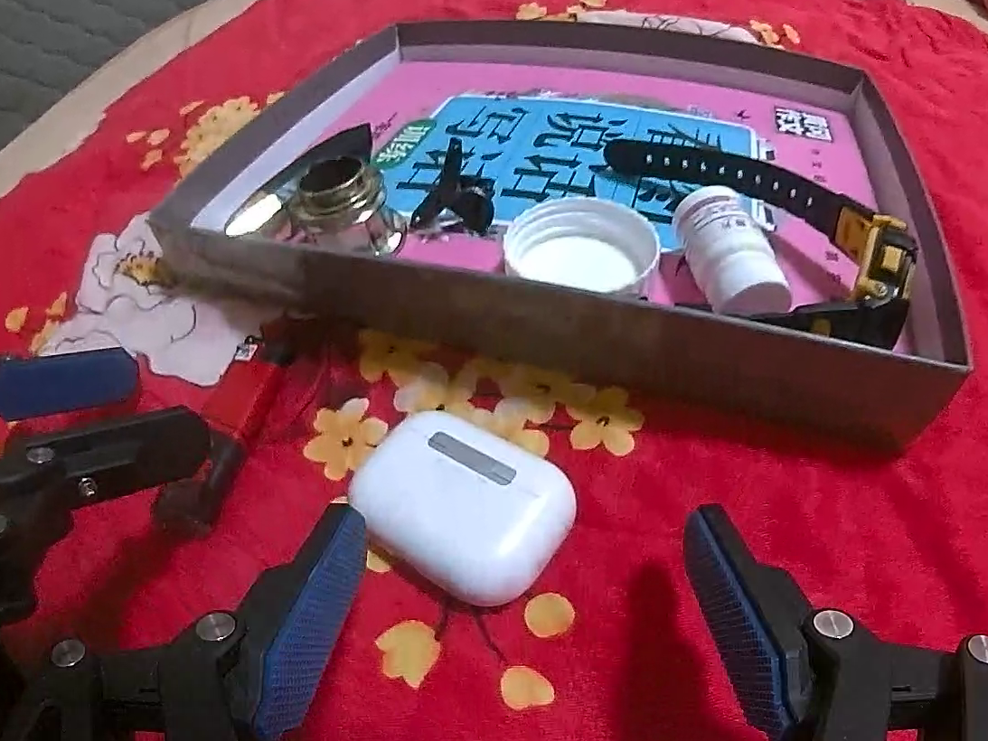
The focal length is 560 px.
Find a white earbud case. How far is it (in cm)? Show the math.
Position in the image: (446, 494)
Endpoints: (417, 570), (503, 439)
Span in the image = sqrt((503 - 417)^2 + (570 - 439)^2) = 157 px
Actual span ≈ 4.1 cm
Depth = focal length * actual span / span in the image = 560 * 4.1 / 157 = 14.6 cm
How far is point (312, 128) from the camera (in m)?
0.27
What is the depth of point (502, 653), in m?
0.12
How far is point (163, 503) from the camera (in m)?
0.14
